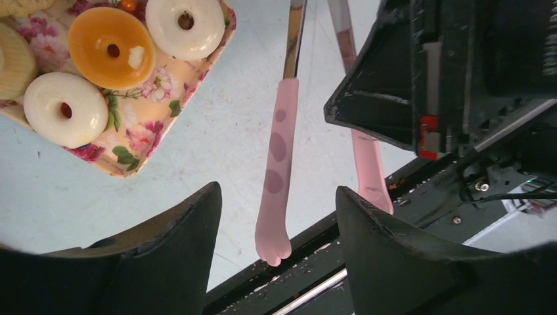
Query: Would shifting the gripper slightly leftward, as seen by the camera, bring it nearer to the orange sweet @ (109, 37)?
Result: Yes.
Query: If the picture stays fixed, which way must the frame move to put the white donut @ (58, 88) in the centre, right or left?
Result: Left.
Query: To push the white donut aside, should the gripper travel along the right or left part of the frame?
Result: Left.
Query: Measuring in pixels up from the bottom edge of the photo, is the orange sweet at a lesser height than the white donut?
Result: No.
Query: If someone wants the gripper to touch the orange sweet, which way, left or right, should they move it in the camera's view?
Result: Left.
